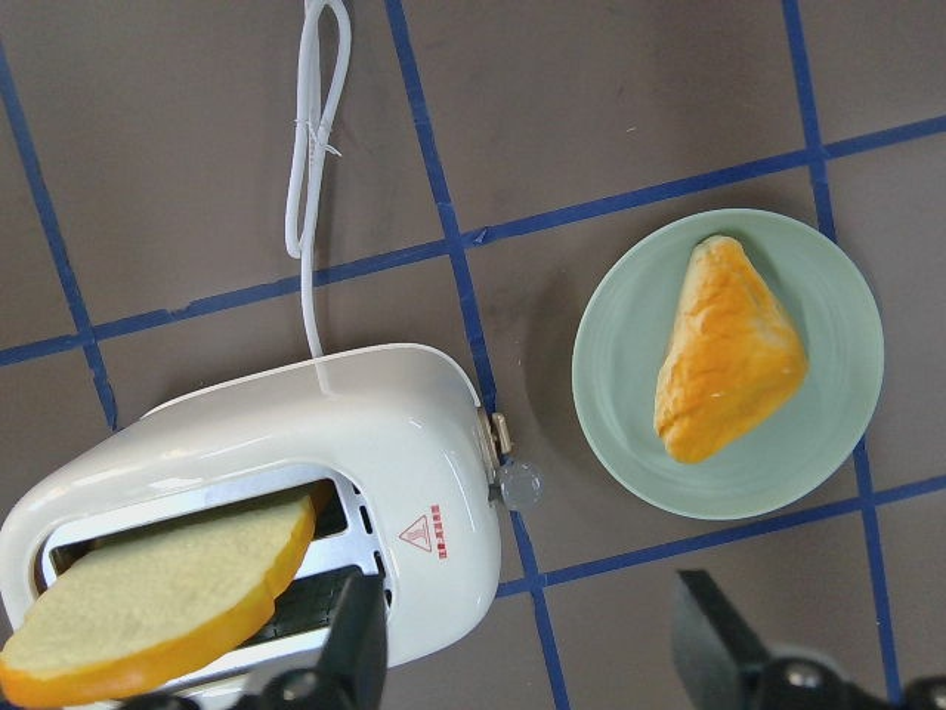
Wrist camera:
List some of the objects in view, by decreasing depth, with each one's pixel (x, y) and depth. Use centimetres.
- light green plate: [624, 329], 44.5 cm
- bread slice: [735, 357], 40.7 cm
- white toaster: [402, 441], 29.7 cm
- bread slice: [138, 613], 24.8 cm

